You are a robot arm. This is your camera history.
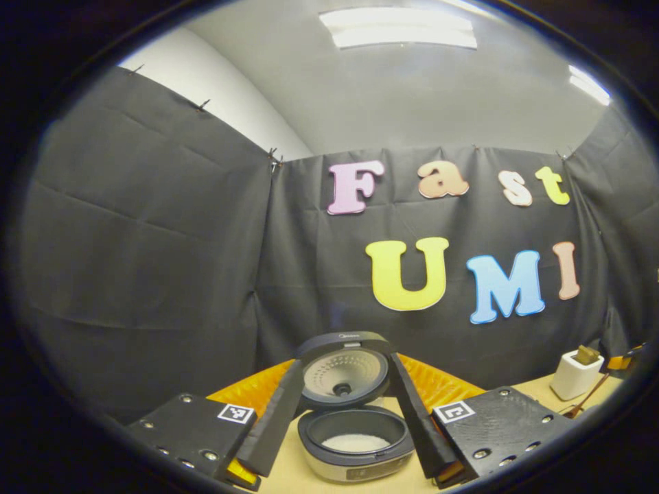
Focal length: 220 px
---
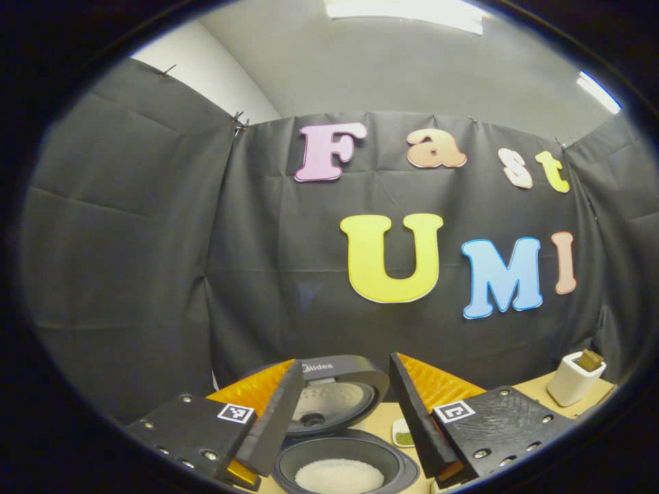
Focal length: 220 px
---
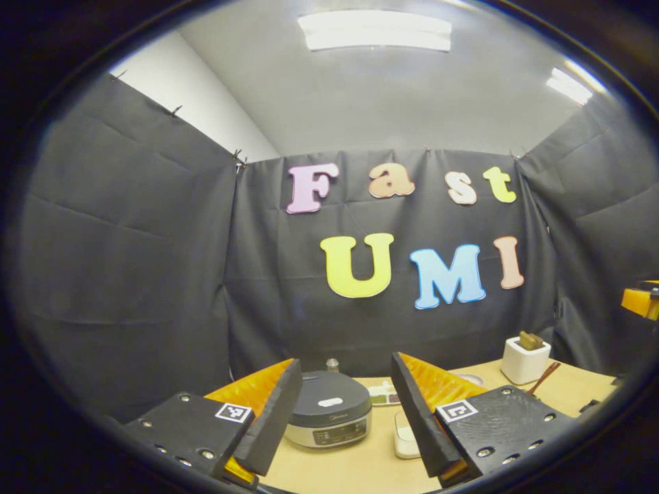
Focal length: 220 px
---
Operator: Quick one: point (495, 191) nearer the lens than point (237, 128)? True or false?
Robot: True.
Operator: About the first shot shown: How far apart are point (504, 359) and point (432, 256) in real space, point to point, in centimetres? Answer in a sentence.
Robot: It comes to 59.8 centimetres.
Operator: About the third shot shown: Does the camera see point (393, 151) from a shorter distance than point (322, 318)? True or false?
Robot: False.
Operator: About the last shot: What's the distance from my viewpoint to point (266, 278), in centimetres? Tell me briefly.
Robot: About 106.7 centimetres.
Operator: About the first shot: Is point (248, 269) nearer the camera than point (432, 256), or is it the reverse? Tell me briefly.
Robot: Point (432, 256).
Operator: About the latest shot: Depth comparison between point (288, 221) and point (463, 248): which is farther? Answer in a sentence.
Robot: It would be point (288, 221).
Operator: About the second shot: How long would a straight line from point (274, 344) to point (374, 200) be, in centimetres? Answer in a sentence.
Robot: They're about 68.9 centimetres apart.
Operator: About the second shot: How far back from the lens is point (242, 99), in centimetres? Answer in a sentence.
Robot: That's 166.2 centimetres.
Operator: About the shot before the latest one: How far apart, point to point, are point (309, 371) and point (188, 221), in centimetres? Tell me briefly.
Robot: Around 78.1 centimetres, point to point.
